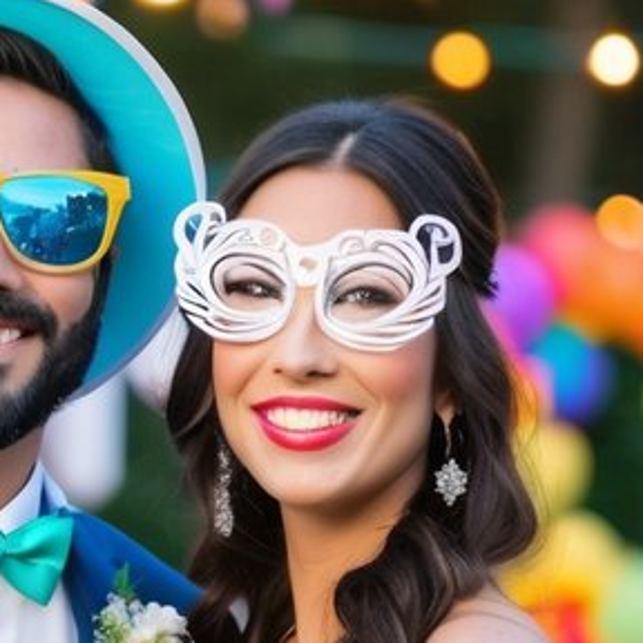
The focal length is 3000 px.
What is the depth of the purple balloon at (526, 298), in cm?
737.5
